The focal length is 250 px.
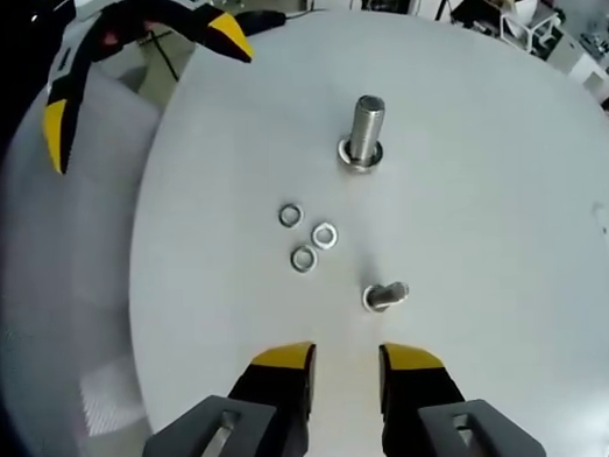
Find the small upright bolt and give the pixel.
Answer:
[386, 293]

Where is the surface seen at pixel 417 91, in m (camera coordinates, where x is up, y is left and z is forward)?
(0.161, -0.124, 0.232)

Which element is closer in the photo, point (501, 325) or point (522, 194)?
point (501, 325)

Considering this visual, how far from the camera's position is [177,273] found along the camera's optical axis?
7.09 inches

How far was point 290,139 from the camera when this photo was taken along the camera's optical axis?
21.5 centimetres

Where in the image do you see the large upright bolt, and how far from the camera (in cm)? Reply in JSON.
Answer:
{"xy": [365, 132], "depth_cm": 15.4}

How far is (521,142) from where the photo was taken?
0.664 ft

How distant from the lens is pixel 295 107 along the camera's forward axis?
0.753 ft

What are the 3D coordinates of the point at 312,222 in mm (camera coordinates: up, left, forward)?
(5, -6, 185)

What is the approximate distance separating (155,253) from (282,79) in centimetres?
22.5

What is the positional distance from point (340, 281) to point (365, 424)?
109mm

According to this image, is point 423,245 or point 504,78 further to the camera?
point 504,78

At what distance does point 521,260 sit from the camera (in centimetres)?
15.7

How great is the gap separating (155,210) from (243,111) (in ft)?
0.435

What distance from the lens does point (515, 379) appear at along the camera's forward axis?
4.78 inches

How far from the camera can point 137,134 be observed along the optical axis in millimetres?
230

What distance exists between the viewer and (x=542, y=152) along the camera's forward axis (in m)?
0.197

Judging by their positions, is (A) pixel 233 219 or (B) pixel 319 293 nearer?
(B) pixel 319 293

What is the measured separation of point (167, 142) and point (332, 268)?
222mm
